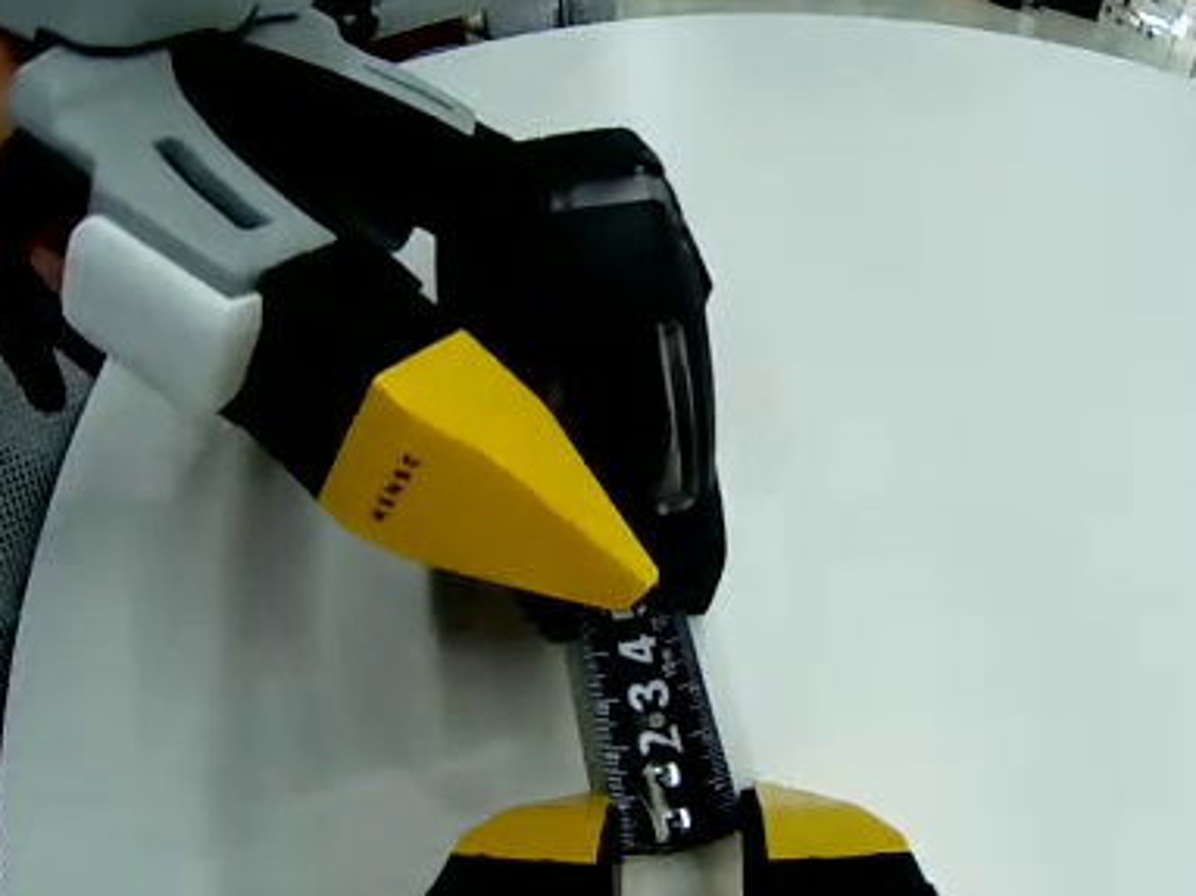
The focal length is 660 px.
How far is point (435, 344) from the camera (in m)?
0.09
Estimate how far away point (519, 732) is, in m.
0.13
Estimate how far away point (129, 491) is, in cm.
17.2
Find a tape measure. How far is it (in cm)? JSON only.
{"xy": [657, 763], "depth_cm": 11.3}
